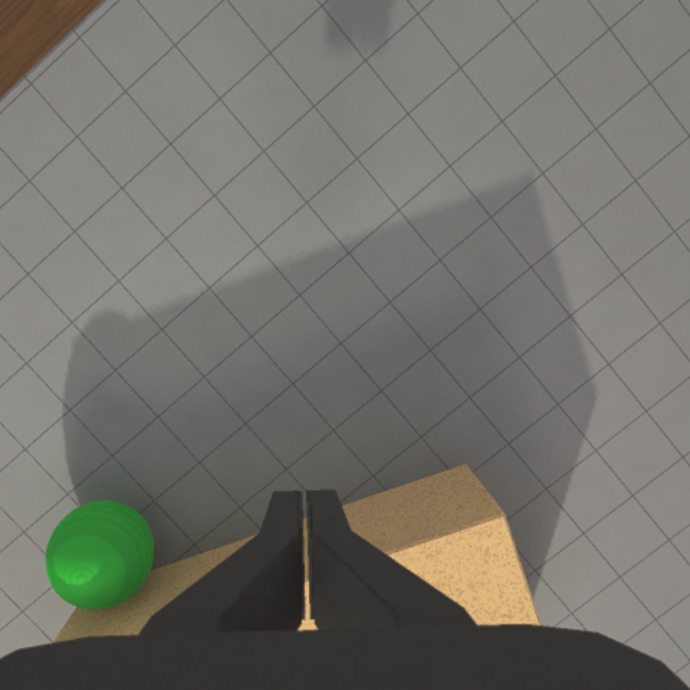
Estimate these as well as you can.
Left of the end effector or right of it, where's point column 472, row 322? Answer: right
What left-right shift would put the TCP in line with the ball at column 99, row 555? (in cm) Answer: 6.3cm left
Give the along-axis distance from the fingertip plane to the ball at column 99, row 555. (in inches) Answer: 1.1in
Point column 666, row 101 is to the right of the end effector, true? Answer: yep
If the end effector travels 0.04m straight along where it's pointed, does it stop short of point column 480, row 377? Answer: yep
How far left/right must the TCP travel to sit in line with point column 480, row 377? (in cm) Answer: 6.3cm right
